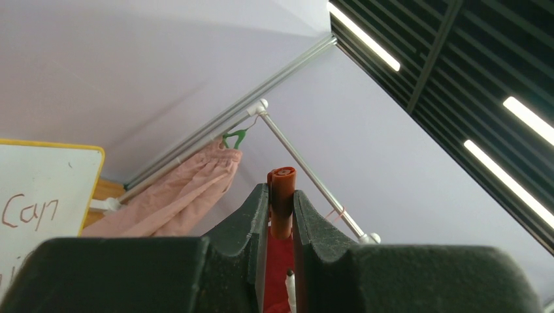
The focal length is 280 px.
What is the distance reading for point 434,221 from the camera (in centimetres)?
80.0

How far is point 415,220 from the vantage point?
2.667 ft

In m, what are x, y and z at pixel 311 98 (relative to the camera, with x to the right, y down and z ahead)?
(0.105, -0.219, 1.010)

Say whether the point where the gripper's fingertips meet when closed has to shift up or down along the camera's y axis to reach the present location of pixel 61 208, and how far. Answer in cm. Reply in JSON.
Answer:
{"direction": "down", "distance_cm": 6.0}

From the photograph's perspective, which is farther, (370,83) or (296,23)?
(370,83)

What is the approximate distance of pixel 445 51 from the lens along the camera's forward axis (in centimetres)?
205.1

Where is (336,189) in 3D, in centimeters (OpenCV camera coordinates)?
(17.3, 9.5, 89.3)

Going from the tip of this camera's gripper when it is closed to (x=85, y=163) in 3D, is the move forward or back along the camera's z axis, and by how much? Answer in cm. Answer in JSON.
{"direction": "forward", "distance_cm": 31.1}

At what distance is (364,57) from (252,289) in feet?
10.95

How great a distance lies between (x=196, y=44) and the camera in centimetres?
74.3

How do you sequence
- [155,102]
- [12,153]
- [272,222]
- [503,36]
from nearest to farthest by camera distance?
[272,222], [12,153], [155,102], [503,36]

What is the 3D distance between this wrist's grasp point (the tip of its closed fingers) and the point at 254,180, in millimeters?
794

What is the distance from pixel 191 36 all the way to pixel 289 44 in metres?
0.36

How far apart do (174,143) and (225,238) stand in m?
1.02

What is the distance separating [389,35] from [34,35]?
8.514ft

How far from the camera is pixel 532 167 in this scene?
2.05m

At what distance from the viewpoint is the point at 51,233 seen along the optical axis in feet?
1.42

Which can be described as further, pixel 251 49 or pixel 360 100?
pixel 360 100

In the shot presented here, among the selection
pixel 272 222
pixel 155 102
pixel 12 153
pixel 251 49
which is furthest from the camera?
pixel 251 49

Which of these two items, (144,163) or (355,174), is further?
(144,163)

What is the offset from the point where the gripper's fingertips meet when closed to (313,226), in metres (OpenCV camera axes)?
(0.011, 0.003, -0.058)

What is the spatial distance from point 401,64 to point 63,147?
277.5cm

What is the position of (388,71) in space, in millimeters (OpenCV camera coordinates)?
(1084, -898, 2860)

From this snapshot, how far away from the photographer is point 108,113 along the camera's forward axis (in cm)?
75.3

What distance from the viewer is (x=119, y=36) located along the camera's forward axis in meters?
0.62

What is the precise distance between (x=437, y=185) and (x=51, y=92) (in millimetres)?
1021

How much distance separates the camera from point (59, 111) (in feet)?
2.19
